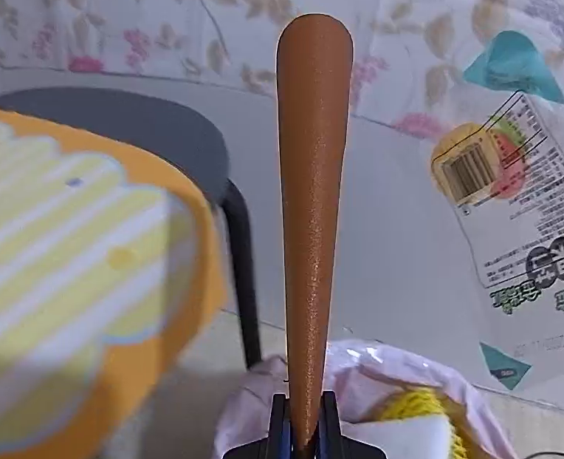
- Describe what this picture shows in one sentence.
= A long brown object stands upright in the middle, with a dark grey seat and an orange-edged striped item on the left, a pink bag-like liner below, and clear printed plastic packaging on the right.
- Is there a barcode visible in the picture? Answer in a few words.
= Yes, there is one.
- Farther one, the grey chair near (119,124) or the surface at (485,172)?
= grey chair near (119,124)
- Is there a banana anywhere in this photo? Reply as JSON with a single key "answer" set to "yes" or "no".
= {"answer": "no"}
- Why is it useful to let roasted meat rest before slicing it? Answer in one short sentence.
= Resting helps the meat keep more of its juices when it is cut.
